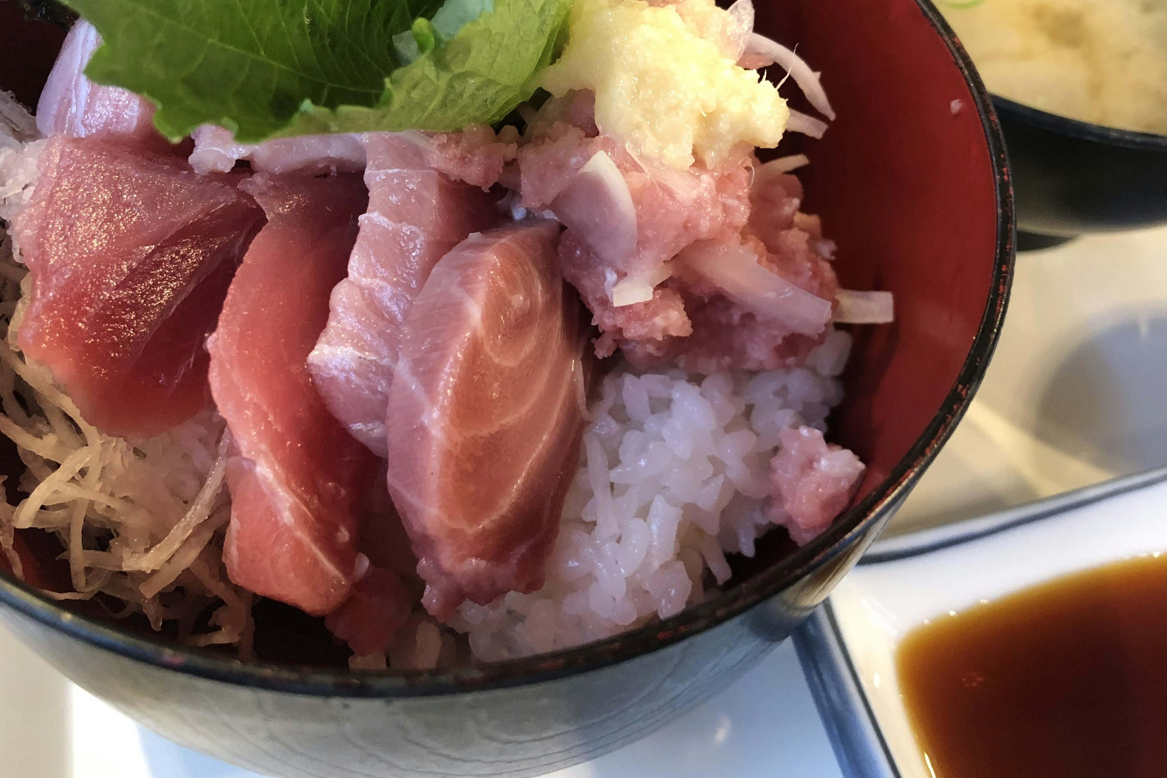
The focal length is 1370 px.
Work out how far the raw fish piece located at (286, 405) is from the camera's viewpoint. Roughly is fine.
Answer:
0.18 meters
